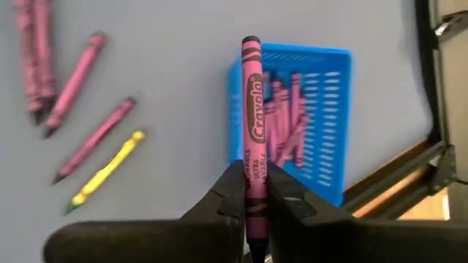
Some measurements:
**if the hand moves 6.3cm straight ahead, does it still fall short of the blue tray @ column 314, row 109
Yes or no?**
Yes

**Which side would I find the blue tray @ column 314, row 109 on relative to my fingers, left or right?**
Right

